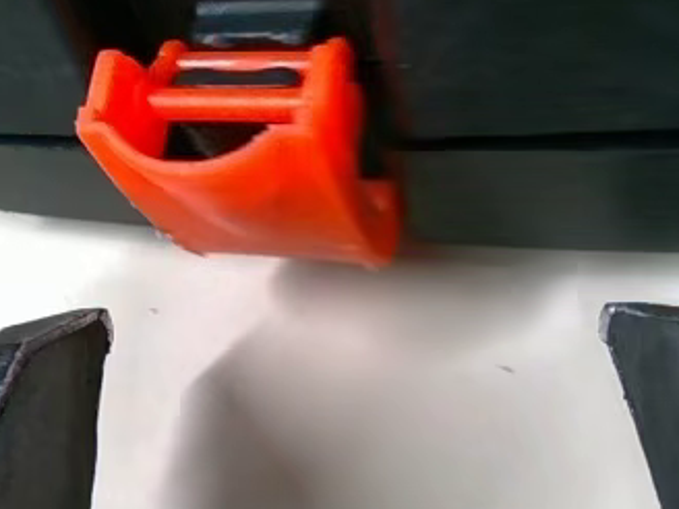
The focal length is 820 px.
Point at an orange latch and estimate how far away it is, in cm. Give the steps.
Position in the image: (241, 154)
Edge pixels: (94, 157), (364, 150)
Span in the image = √((364 − 94)² + (157 − 150)²) = 270 px
Real span ≈ 2.7 cm
Distance from the camera = focal length × real span / span in the image = 820 × 2.7 / 270 = 8.2 cm
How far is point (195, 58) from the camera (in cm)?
8.5
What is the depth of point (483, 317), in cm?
11.5
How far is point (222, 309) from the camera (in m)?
0.128
